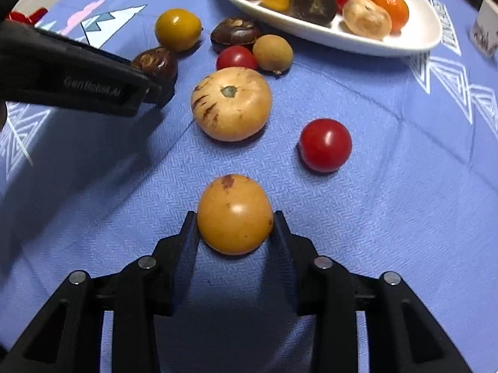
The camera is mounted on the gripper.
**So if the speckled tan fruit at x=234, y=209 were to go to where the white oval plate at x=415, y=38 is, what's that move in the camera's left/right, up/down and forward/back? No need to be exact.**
right 0.18 m / up 0.14 m / forward 0.05 m

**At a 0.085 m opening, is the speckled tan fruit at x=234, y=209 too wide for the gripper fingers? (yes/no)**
no

